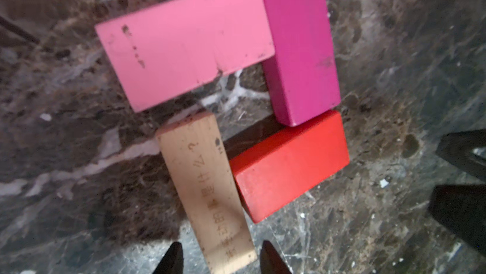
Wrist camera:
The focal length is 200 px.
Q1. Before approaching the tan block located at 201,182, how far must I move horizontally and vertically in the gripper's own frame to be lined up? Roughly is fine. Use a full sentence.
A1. The in-plane displacement from the gripper axis to the tan block located at 201,182 amounts to 1 centimeter to the left and 3 centimeters up.

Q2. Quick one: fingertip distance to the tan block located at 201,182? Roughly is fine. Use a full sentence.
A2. From the fingertips, the distance to the tan block located at 201,182 comes to 4 centimeters.

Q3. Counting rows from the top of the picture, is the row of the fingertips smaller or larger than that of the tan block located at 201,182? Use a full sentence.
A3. The row number is larger for the fingertips.

